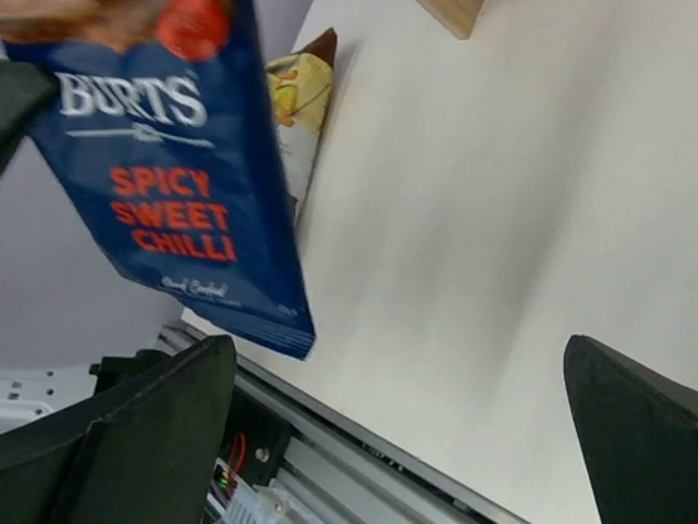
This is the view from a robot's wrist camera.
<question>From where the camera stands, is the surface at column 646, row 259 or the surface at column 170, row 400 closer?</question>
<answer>The surface at column 170, row 400</answer>
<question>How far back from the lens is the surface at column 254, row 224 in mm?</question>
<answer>Around 263 millimeters</answer>
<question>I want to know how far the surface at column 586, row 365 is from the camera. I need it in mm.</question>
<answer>Around 130 millimeters</answer>
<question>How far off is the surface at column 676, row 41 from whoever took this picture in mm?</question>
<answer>Around 381 millimeters</answer>
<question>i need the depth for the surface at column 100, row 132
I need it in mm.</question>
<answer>Around 269 millimeters</answer>
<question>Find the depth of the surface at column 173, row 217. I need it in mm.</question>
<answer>Around 280 millimeters</answer>
